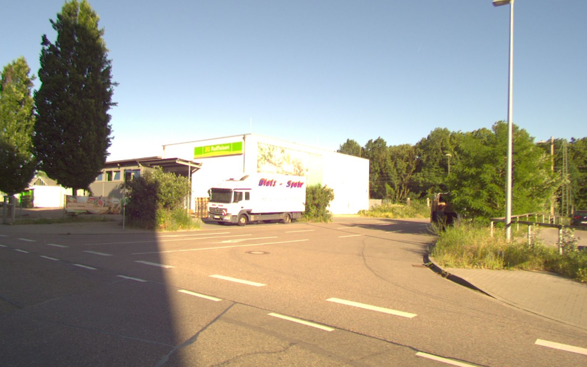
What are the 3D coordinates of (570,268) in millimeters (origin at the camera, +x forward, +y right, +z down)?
(9735, 6288, 1901)

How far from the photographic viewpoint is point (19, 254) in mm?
11209

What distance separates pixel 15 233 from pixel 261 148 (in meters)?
23.7

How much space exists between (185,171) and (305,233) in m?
23.3

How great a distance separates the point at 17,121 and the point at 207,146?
18006 millimetres

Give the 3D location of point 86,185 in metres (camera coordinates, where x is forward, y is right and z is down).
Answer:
(25.63, -13.87, 0.10)

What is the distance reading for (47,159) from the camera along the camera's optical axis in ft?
79.7

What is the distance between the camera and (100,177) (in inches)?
1052

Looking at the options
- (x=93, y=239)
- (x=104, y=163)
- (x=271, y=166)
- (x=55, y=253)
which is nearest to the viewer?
(x=55, y=253)

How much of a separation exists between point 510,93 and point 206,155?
107 feet

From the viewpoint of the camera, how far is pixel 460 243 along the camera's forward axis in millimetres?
13218

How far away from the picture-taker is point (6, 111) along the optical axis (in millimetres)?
32415

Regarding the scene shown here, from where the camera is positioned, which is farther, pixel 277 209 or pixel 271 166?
pixel 271 166

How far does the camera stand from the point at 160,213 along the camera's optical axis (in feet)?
77.3

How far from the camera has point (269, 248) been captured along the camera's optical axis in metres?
15.4

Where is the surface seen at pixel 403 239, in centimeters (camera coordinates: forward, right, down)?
(2299, 609, 305)

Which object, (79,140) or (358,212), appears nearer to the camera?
(79,140)

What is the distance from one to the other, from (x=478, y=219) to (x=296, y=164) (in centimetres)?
2431

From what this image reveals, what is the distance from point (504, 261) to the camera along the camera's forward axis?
34.9 ft

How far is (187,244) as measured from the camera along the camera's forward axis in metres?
16.5

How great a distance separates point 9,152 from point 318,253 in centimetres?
3107

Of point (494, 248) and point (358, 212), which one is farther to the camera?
point (358, 212)

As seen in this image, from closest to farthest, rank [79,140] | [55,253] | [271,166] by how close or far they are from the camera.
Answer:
[55,253] → [79,140] → [271,166]
